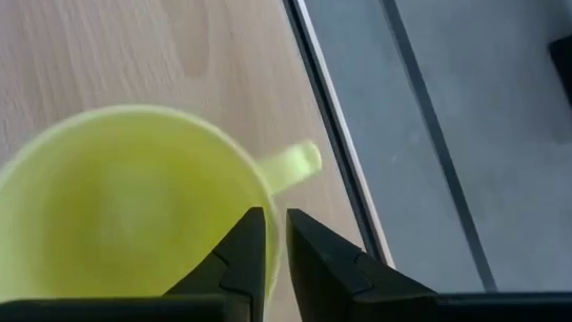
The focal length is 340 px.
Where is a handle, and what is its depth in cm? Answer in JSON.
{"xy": [290, 164], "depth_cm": 21.9}
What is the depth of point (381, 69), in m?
1.60
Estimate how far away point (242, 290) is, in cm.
5.9
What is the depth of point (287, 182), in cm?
21.8
